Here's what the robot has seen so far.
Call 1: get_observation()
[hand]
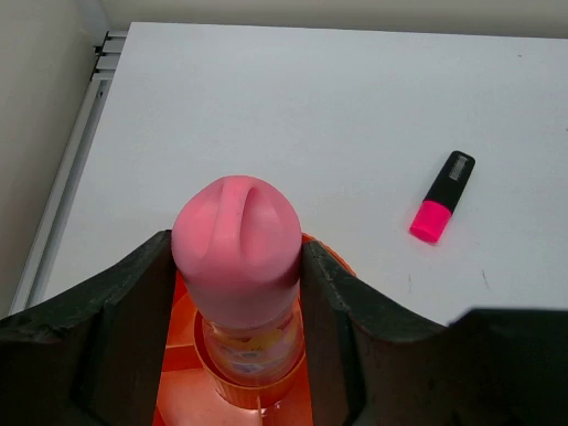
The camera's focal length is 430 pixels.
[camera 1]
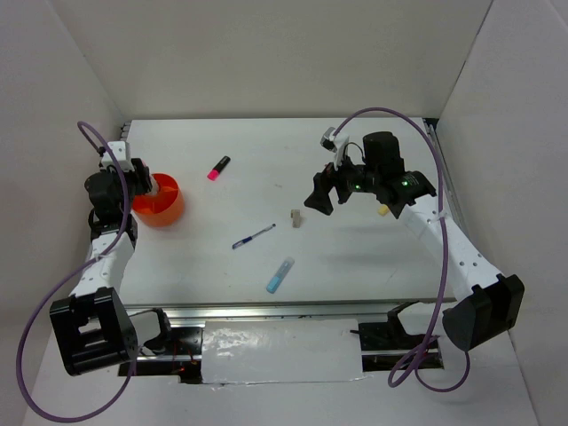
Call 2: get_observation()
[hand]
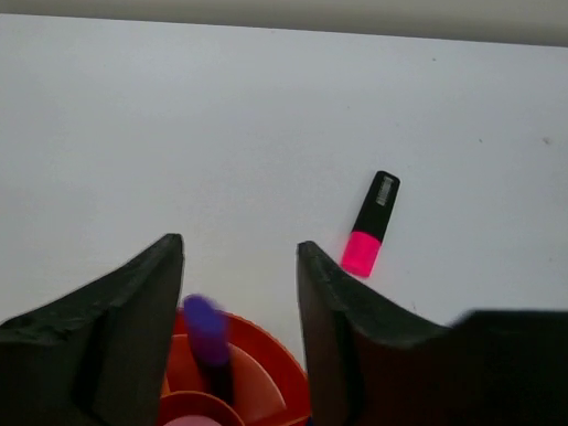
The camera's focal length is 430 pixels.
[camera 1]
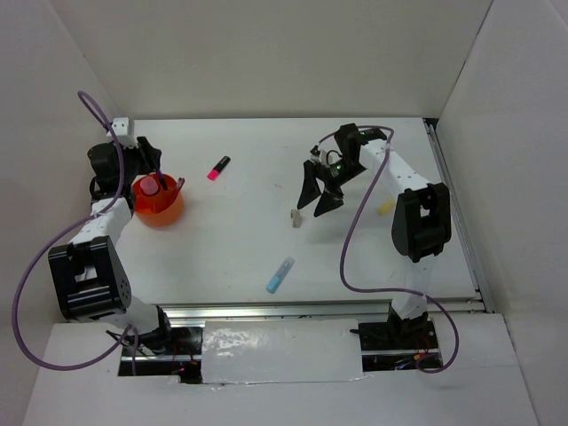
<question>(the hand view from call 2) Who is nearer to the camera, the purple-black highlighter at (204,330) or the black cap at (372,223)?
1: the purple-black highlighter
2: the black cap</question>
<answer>1</answer>
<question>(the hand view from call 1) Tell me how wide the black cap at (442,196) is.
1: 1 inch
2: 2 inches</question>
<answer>1</answer>
